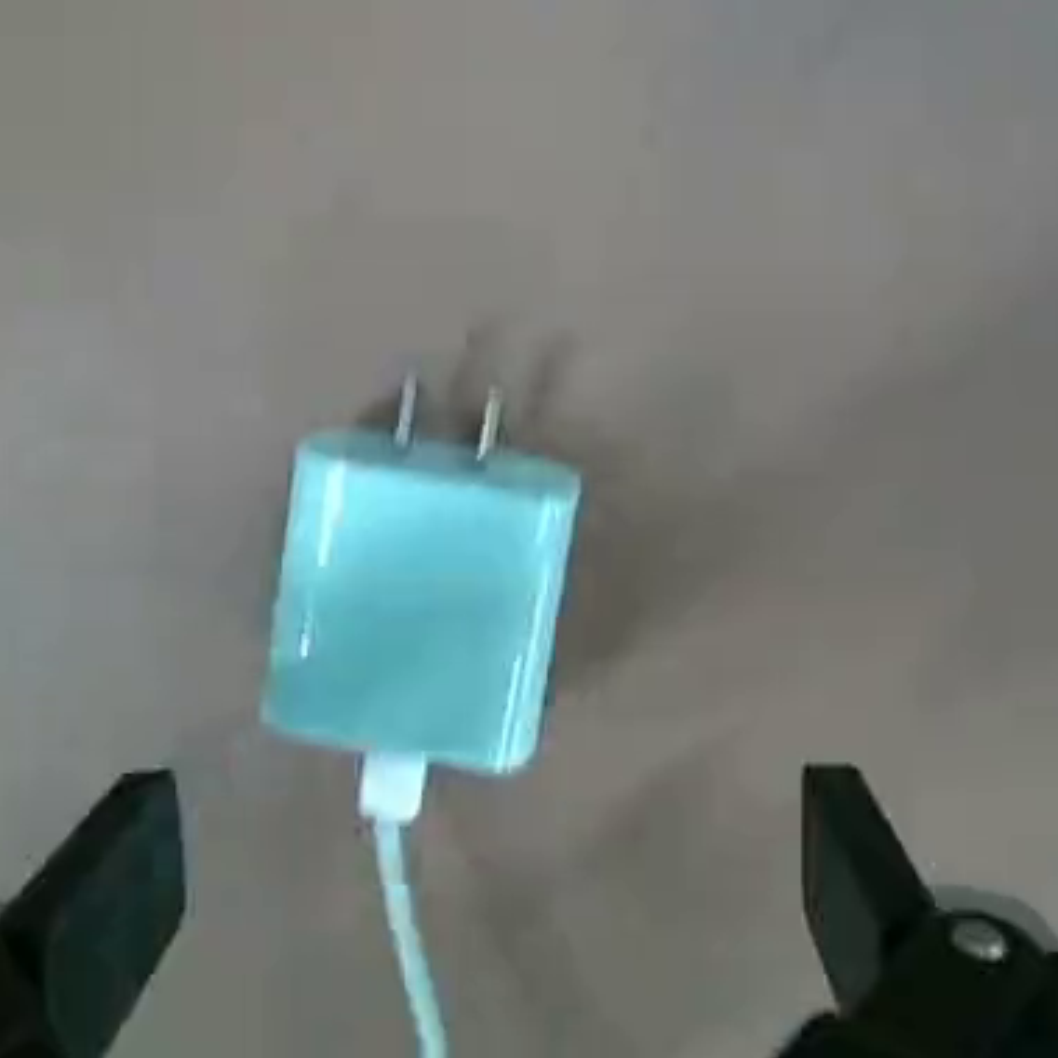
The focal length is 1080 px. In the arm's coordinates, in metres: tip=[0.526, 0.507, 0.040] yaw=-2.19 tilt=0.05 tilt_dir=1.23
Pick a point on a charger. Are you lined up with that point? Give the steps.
Charger: pixel (422, 576)
Spot straight below the gripper: (503, 762)
Gap right in the picture ≈ -0.011 m
Gap up in the picture ≈ 0.029 m
Picture right, in the arm's axes = (cos(yaw), sin(yaw)) = (cos(-2.19), sin(-2.19)) = (-0.580, -0.814)
Picture up, in the arm's axes = (-sin(yaw), cos(yaw)) = (0.814, -0.580)
Move = gap right * picture right + gap up * picture up = -0.011 * (-0.580, -0.814) + 0.029 * (0.814, -0.580) = (0.030, -0.008) m
Goal = tip + move = (0.526, 0.507) + (0.030, -0.008) = (0.556, 0.499) m
Length of the move = sqrt(0.030^2 + (-0.008)^2) = 0.031 m
Lined up (within 0.02 m)? 0.031 >= 0.02, so no
